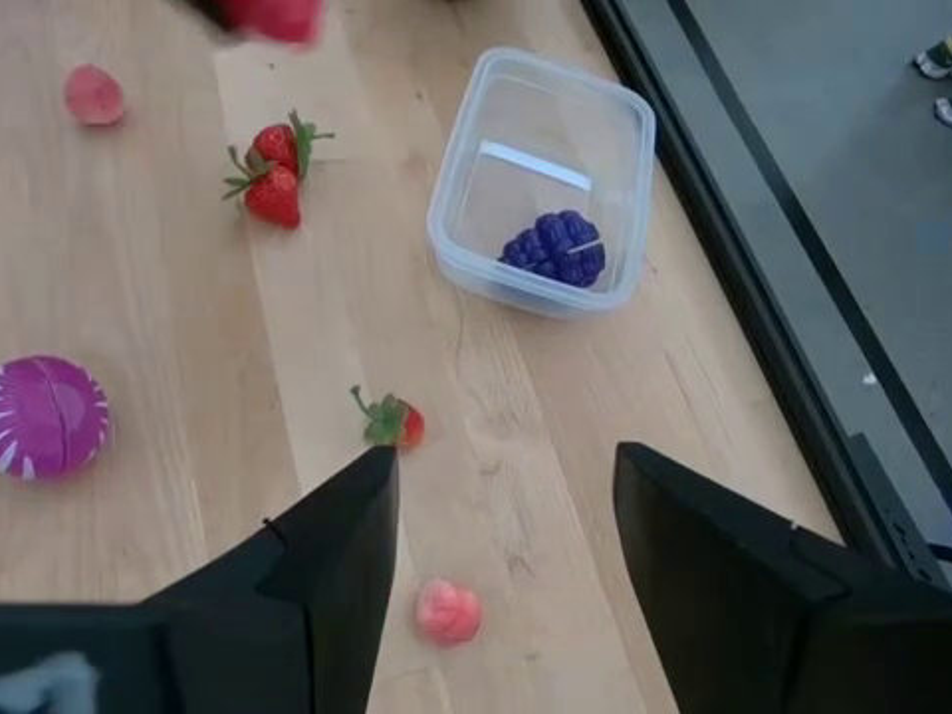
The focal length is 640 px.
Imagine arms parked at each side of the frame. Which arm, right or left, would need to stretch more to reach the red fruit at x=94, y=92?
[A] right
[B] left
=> [A] right
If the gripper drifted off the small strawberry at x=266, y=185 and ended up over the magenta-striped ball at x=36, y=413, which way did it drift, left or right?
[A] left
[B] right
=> [A] left
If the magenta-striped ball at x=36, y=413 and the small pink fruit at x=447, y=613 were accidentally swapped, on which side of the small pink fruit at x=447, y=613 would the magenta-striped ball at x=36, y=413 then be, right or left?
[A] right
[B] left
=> [A] right
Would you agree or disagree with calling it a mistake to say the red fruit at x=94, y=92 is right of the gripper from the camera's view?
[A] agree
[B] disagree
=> [A] agree
